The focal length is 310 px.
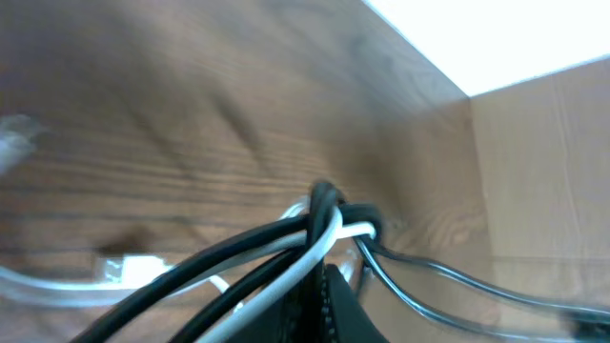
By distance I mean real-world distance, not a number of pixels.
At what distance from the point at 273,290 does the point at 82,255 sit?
12.6 cm

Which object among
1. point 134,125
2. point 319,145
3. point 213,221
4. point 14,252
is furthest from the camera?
point 319,145

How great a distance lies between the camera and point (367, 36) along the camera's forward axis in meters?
0.412

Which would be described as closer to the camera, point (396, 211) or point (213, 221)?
point (213, 221)

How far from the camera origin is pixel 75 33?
0.160m

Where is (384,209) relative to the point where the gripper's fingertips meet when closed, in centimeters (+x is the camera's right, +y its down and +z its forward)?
(9.5, 1.2, 28.2)

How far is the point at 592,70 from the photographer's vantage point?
63.6 centimetres

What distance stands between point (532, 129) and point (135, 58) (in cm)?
79.8

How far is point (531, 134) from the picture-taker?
2.279 feet

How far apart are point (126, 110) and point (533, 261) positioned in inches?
32.20

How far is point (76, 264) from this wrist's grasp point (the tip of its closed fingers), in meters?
0.121

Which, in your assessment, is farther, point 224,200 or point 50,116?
point 224,200

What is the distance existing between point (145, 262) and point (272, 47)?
19.8 cm

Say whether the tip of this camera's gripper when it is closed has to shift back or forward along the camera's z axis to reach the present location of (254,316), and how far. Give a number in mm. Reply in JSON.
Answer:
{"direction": "back", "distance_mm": 32}

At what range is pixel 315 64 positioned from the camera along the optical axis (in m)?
0.315

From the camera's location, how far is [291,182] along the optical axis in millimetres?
264

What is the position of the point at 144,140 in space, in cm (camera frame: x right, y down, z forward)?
(-9.4, -1.8, 17.8)

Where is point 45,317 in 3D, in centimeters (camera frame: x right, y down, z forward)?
(-11.6, 6.5, 13.5)

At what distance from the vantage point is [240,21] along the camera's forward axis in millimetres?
247

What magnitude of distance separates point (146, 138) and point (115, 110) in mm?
21

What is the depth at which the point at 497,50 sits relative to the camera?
0.581 metres

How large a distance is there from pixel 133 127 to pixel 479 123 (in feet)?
2.629

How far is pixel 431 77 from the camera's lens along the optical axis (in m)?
0.589

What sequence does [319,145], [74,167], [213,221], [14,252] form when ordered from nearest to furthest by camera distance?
1. [14,252]
2. [74,167]
3. [213,221]
4. [319,145]

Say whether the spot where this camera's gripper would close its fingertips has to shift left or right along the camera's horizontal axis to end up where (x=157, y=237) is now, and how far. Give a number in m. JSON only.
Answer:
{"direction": "left", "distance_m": 0.085}

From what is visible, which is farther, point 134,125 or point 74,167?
point 134,125

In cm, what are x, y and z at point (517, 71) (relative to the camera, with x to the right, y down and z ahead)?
(46.2, -22.0, 67.5)
